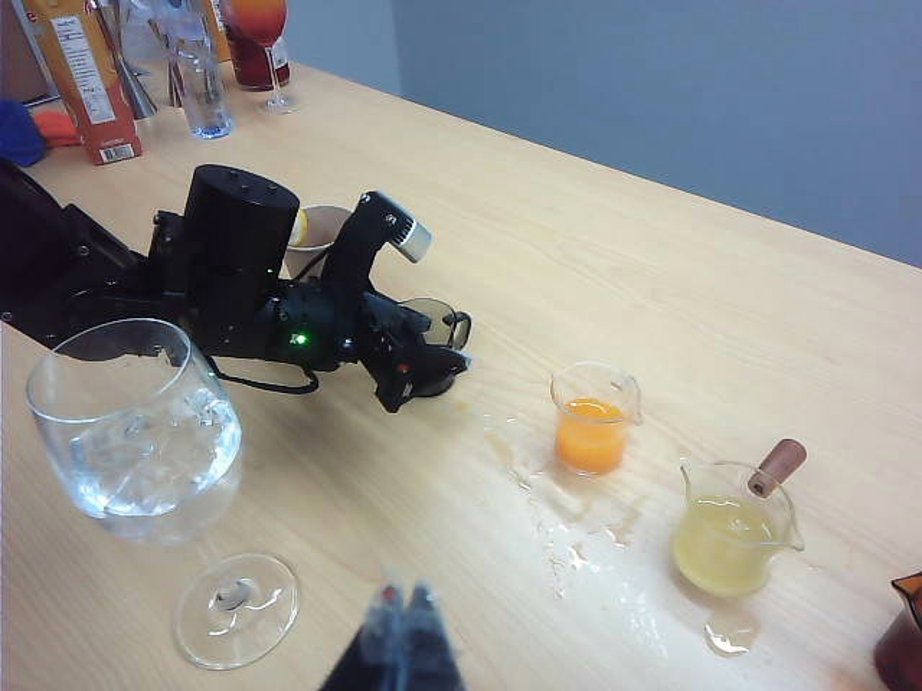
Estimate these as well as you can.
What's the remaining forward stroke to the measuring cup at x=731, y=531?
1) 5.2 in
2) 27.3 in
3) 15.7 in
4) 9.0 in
4
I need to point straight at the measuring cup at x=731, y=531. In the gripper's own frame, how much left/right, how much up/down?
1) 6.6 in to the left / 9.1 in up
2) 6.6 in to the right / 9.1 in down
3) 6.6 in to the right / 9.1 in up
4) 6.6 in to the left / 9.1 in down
2
